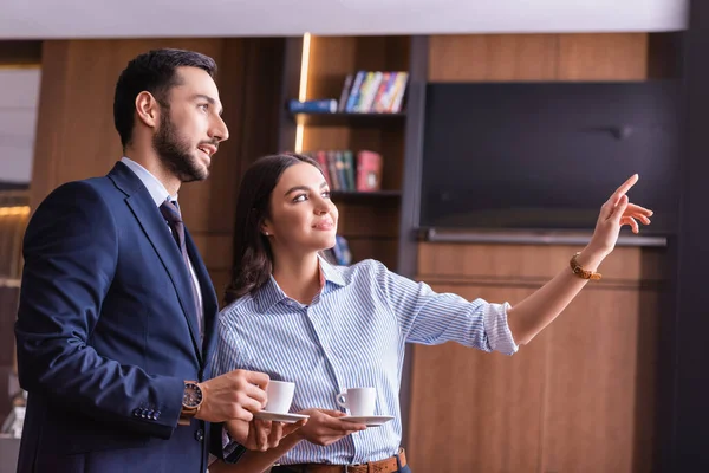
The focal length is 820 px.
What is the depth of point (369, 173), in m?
4.613
